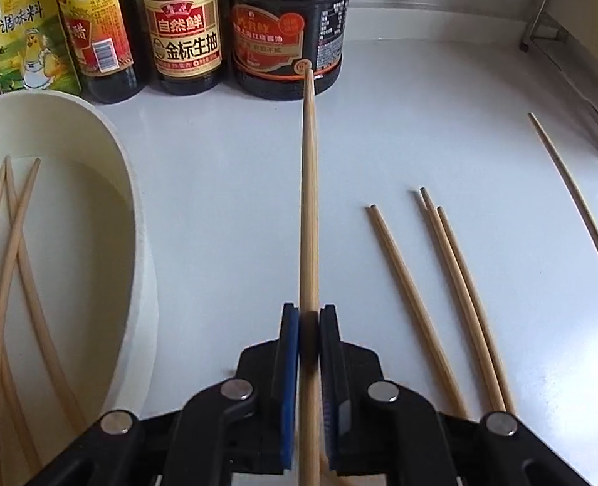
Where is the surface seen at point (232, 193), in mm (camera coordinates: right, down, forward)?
(-46, -35, 264)

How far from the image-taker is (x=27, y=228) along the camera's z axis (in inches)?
8.34

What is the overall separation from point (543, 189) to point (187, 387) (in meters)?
0.31

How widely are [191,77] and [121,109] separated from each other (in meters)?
0.07

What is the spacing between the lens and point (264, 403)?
0.258 ft

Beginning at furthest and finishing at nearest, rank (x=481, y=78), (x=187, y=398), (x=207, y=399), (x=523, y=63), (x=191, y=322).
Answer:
(x=523, y=63) > (x=481, y=78) > (x=191, y=322) > (x=187, y=398) > (x=207, y=399)

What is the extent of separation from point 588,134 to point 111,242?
0.47 meters

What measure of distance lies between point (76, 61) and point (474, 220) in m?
0.38

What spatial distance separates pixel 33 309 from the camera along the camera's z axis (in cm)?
18.1

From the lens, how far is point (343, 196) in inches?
10.52

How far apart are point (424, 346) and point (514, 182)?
6.66 inches

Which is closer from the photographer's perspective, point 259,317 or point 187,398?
point 187,398

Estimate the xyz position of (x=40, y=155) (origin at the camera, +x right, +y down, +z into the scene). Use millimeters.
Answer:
(-196, -63, 236)

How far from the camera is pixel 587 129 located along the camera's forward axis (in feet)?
1.09

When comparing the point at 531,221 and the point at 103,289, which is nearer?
the point at 103,289

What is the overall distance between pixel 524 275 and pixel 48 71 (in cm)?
44.4

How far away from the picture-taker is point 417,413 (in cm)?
6.8

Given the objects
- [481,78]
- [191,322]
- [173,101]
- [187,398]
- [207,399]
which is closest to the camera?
[207,399]

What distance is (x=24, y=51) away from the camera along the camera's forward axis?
25.9cm

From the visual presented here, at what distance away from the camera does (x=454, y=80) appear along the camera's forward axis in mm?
349

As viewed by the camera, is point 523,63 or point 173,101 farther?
point 523,63

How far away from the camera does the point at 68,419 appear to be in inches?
6.24

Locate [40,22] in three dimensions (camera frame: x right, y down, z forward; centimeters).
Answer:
(-24.1, -19.7, 25.0)
